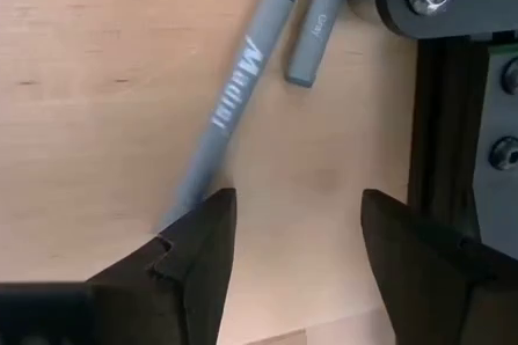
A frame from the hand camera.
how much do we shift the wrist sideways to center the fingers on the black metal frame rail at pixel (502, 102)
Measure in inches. 1.8 to the right
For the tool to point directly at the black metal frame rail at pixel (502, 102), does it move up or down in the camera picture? up
